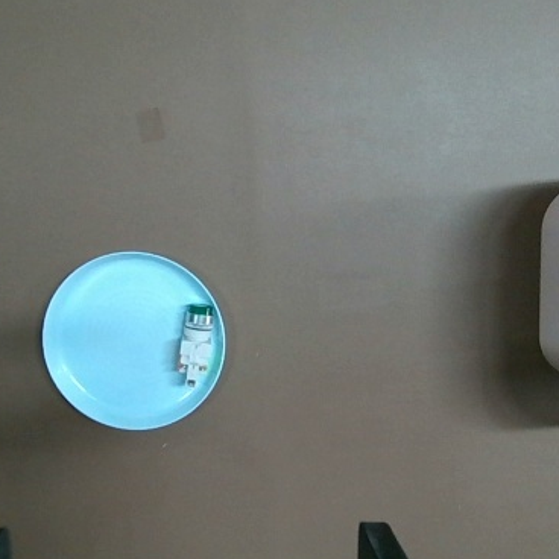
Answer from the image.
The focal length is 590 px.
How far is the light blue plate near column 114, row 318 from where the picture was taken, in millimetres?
604 mm.
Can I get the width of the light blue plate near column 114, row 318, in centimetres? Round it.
18 cm.
